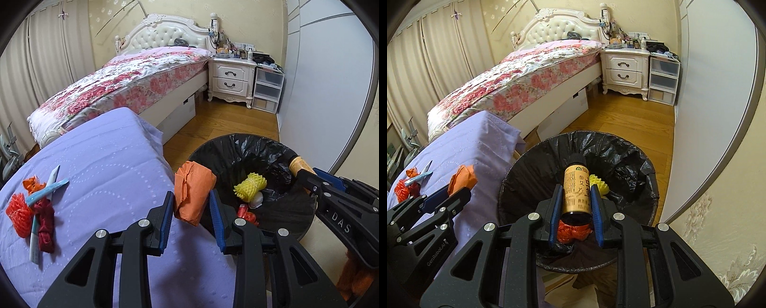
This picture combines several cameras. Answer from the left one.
For this image, determine the depth of the bin located at (249, 151). Use cm.
Around 32.5 centimetres.

Please report the distance between the lens and the lavender-covered desk located at (107, 166). Use cm.
The lavender-covered desk located at (107, 166) sits about 18.5 centimetres away.

Need to know how much deeper the spot at (161, 117) is than the spot at (234, 170). Use cm.
Around 66.3 centimetres deeper.

Depth reading at the spot at (152, 51) (cm)?
143.4 centimetres from the camera.

For this image, is the camera closer to the spot at (189, 204) or not, when compared with the spot at (308, 217)? (yes/no)
Yes

What's the camera depth reading for the spot at (170, 55) (cm)?
114.3 centimetres, roughly.

